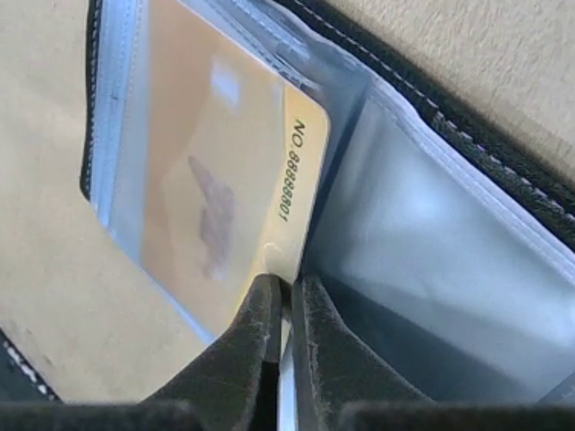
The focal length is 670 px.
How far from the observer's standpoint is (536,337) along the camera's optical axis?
0.362ft

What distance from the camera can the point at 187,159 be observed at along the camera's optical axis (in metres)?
0.17

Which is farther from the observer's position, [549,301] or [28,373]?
[28,373]

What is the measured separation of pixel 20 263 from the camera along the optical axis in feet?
0.98

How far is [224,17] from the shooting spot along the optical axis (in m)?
0.14

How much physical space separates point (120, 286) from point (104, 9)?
0.329ft

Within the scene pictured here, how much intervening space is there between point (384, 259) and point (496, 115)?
36 mm

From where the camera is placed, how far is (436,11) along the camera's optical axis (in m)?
0.11

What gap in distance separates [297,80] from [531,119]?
0.04 metres

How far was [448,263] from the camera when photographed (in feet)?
0.39

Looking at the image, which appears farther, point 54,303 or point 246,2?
point 54,303

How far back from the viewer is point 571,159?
0.338ft

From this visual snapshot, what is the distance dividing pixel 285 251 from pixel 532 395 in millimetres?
57

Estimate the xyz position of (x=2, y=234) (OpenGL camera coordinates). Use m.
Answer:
(-0.131, -0.009, -0.306)

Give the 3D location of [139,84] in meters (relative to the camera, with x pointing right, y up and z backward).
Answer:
(-0.038, 0.033, -0.170)

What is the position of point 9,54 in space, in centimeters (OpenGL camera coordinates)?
(-10.0, 5.8, -24.0)

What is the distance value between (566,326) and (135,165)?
122 millimetres

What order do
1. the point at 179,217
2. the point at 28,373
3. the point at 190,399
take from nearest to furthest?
the point at 190,399, the point at 179,217, the point at 28,373

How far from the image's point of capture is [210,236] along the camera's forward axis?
167 mm

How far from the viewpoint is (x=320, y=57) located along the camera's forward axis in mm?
127

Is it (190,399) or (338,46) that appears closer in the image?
(190,399)

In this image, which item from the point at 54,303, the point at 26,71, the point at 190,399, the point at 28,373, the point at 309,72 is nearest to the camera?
the point at 190,399

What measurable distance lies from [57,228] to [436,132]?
0.599ft
